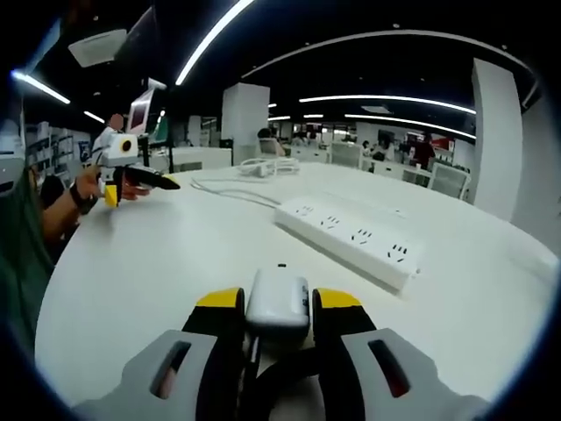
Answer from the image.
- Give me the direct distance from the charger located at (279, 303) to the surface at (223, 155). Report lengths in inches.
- Straight line: 89.5 inches.
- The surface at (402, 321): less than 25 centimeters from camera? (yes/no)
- yes
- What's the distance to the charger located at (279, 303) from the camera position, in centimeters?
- Depth: 10.0 centimeters.
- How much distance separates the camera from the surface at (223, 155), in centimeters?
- The surface at (223, 155) sits about 214.1 centimeters away.
